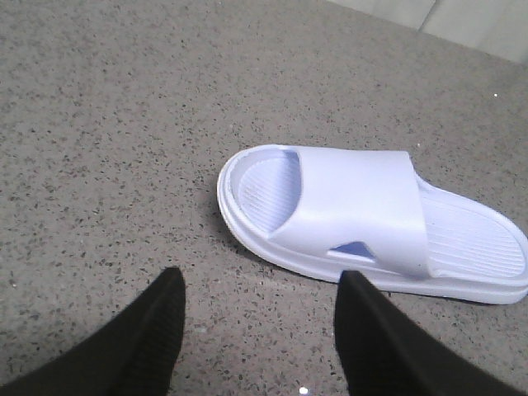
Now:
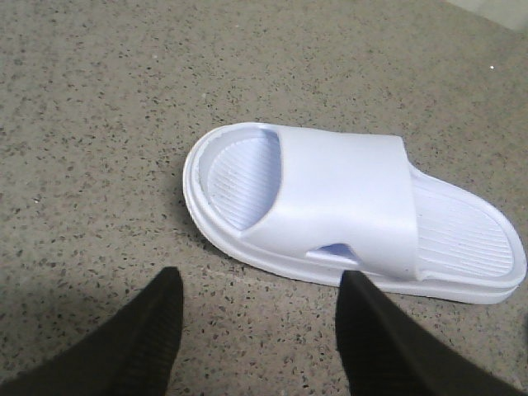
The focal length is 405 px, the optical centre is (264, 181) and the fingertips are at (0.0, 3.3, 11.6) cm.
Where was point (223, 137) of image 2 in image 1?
[250, 156]
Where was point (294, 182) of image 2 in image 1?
[313, 192]
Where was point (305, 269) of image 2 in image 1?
[327, 268]
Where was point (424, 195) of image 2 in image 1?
[435, 206]
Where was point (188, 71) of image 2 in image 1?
[217, 107]
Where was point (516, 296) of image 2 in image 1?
out of view
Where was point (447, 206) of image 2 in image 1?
[457, 215]
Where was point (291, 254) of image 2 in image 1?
[314, 253]
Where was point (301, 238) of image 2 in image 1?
[321, 238]
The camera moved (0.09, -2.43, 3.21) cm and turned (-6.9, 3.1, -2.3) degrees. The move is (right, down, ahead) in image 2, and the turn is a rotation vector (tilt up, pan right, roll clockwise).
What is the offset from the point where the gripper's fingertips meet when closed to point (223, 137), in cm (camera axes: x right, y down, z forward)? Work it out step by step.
Match in image 1: (250, 156)
Lens distortion: small
Without the rotation = (250, 156) rotated by (6.9, -3.1, 2.3) degrees = (230, 105)
Parallax in y = 105 − 137 = -32 px
Pixels from centre = 105 − 181 = -76 px
Depth = (focal length × move down − pixels from centre × move ahead) / parallax = (405 × (-2.43) − (-76) × 3.21) / (-32) = (-984.15 − (-243.96)) / (-32) = -740.19 / (-32) = 23.1 cm
Right of the camera = (x − centre x) × depth / focal length = (223 − 264) × 23.1 / 405 = -2.3 cm
Down from the camera = (y − centre y) × depth / focal length = (137 − 181) × 23.1 / 405 = -2.5 cm
From the fingertips = (right, down, depth) − fingertips = (-2.3, -2.5, 23.1) − (0.0, 3.3, 11.6) = (-2.3, -5.8, 11.5) cm
Would the fingertips close on that exact spot? no
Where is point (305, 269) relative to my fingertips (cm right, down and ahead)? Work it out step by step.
Match in image 1: (327, 268)
Lens distortion: small
Without the rotation = (327, 268) rotated by (6.9, -3.1, 2.3) degrees = (301, 220)
Parallax in y = 220 − 269 = -49 px
Pixels from centre = 220 − 181 = 39 px
Depth = (focal length × move down − pixels from centre × move ahead) / parallax = (405 × (-2.43) − 39 × 3.21) / (-49) = (-984.15 − 125.19) / (-49) = -1109.34 / (-49) = 22.6 cm
Right of the camera = (x − centre x) × depth / focal length = (305 − 264) × 22.6 / 405 = 2.3 cm
Down from the camera = (y − centre y) × depth / focal length = (269 − 181) × 22.6 / 405 = 4.9 cm
From the fingertips = (right, down, depth) − fingertips = (2.3, 4.9, 22.6) − (0.0, 3.3, 11.6) = (2.3, 1.6, 11.0) cm
Would the fingertips close on that exact spot? no
